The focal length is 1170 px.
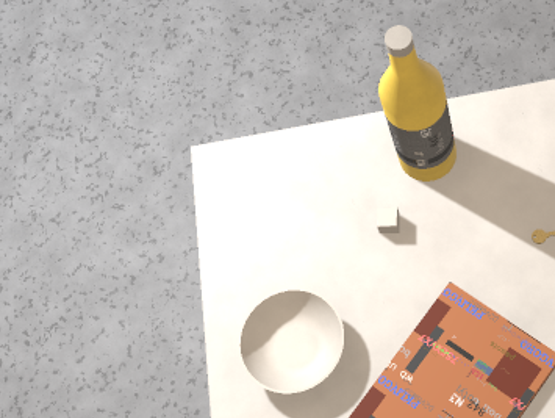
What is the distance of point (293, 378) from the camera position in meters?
1.432

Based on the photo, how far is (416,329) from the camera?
4.638 feet

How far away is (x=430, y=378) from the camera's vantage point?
54.62 inches

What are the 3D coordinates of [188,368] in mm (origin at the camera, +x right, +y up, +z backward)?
(-158, -285, -2126)

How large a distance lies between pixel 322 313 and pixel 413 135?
0.821 ft

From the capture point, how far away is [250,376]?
141.7cm

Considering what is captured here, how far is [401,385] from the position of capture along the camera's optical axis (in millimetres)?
1392

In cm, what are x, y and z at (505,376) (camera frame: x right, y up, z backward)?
(26.9, -19.8, -136.8)

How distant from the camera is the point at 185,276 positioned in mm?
2196

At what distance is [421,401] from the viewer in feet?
4.526

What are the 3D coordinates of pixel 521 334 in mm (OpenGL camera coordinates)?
(291, -150, -1382)

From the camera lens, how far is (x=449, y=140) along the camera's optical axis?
1432 millimetres

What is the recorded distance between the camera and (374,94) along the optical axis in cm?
225.2
